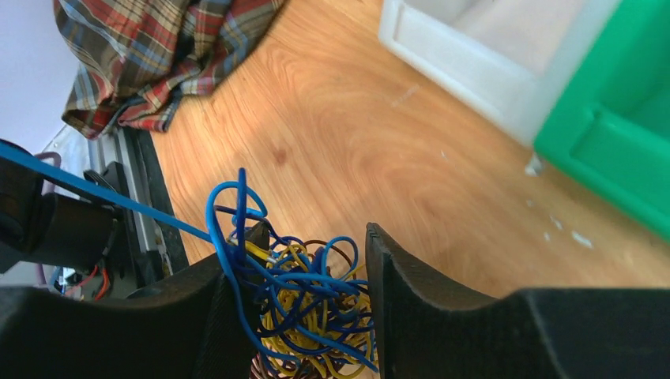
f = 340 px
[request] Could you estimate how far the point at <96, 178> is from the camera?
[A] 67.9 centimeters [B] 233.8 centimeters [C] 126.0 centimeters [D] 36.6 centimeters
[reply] [D]
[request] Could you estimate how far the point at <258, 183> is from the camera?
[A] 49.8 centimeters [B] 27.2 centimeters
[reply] [B]
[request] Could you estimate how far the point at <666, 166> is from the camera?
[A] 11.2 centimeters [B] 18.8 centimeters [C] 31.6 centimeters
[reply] [A]
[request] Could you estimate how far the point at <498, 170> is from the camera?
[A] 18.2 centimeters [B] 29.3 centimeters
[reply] [A]
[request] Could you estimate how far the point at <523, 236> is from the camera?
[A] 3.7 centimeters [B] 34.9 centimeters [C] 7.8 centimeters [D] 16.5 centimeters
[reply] [D]
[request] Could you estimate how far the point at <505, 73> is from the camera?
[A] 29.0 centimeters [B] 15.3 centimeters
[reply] [B]
